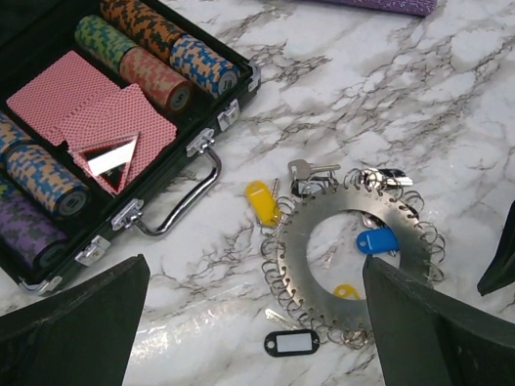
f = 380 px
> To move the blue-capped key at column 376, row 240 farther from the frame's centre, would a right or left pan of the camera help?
left
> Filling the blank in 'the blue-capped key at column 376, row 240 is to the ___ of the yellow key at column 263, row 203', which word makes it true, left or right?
right
